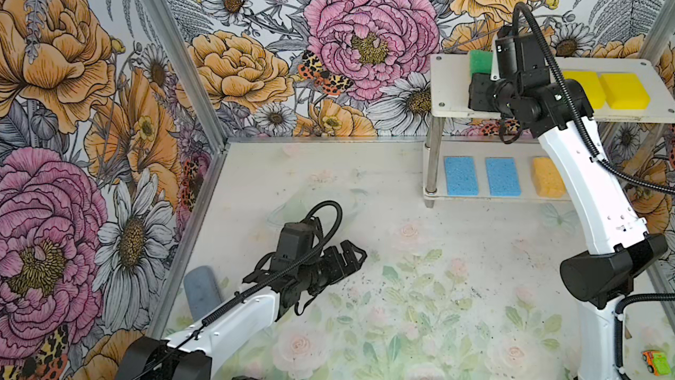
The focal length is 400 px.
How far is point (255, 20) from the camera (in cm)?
99.6
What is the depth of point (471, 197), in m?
1.030
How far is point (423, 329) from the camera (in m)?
0.872
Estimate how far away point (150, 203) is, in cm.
93.6
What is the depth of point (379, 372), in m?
0.812
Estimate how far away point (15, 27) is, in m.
0.601
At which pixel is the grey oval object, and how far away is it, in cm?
(202, 289), 90.6 cm
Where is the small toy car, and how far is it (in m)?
(657, 363), 0.805 m
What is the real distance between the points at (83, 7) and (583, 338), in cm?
104.2
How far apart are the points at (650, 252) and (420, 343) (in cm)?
50.3
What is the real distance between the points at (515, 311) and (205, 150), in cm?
98.0
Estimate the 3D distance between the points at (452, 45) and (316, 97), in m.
0.414
